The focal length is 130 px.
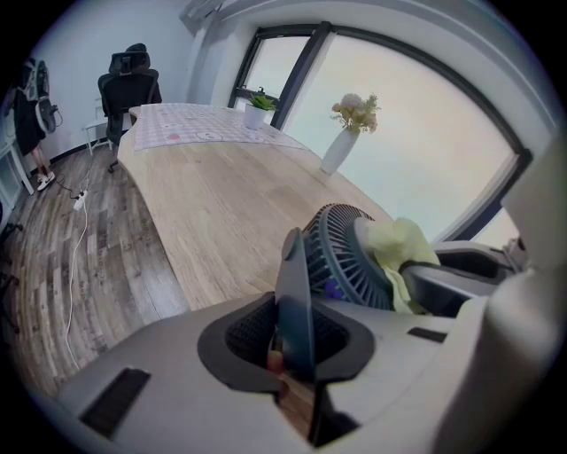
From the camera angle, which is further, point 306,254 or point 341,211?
point 341,211

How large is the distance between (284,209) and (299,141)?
44.93 inches

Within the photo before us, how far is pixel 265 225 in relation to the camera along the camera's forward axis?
19.4 centimetres

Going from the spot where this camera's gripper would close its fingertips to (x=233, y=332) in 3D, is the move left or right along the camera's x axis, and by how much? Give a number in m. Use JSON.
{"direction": "left", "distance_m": 0.035}

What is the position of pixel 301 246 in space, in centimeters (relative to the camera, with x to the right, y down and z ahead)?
(1.5, 1.5, 10.8)

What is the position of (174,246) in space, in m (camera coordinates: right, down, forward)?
(-0.119, 0.021, 0.122)

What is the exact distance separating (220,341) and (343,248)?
9.6 cm

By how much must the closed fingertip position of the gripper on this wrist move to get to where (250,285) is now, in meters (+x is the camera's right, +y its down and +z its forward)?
(-0.043, 0.008, 0.023)

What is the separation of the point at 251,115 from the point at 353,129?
42.2 centimetres

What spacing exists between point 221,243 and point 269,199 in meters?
0.121

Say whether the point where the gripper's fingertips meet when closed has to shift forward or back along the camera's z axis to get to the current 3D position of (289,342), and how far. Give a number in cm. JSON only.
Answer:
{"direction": "back", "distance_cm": 2.8}

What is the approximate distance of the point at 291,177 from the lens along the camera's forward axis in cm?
33.4

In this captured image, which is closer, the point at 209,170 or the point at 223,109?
the point at 209,170

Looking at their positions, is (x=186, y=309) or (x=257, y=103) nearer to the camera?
(x=186, y=309)

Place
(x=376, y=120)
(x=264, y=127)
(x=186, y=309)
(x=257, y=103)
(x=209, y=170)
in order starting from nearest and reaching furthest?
(x=186, y=309) < (x=209, y=170) < (x=376, y=120) < (x=257, y=103) < (x=264, y=127)

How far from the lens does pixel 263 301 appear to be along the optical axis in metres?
0.092

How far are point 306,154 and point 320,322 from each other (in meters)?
0.630

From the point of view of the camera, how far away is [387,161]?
712mm

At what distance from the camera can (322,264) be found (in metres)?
0.104

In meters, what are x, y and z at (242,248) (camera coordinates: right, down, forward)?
(-0.050, 0.026, 0.155)

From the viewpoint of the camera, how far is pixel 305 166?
17.30 inches

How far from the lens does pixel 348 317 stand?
0.202 feet

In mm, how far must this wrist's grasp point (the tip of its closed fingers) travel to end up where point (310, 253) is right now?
35

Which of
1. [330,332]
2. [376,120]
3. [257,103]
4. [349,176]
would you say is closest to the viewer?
[330,332]

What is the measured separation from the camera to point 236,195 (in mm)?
210

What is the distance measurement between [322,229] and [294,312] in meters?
0.073

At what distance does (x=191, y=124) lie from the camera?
346 millimetres
